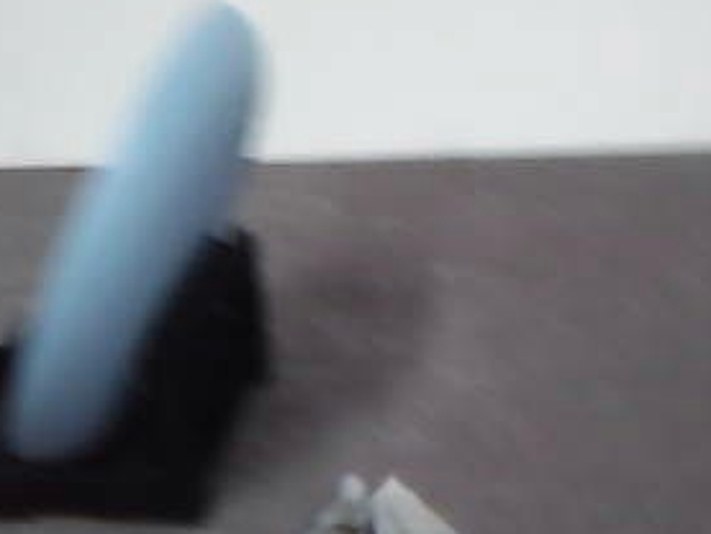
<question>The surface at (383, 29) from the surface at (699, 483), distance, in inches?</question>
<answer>16.2 in</answer>
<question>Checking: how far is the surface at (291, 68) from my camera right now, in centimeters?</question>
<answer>78.0 cm</answer>
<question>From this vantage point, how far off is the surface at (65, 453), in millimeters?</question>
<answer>442 mm</answer>
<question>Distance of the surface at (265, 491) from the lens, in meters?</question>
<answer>0.467 m</answer>
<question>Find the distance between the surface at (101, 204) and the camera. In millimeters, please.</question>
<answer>381 mm</answer>
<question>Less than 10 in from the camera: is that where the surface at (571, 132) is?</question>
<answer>no</answer>
